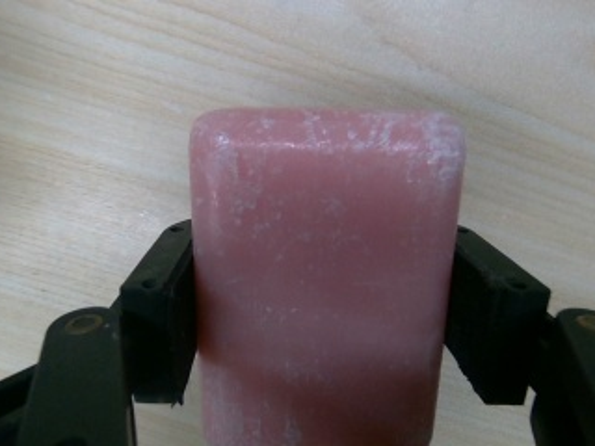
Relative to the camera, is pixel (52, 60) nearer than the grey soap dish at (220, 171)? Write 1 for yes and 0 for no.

I can't answer that: there isn't a grey soap dish in the photo.

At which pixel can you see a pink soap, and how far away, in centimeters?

(326, 279), 7.6 cm

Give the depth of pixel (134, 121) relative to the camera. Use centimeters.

It's about 11.7 cm away.

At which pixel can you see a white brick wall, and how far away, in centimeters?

No white brick wall in view, so I can't say.

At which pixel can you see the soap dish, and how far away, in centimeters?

The camera can't see the soap dish from here.

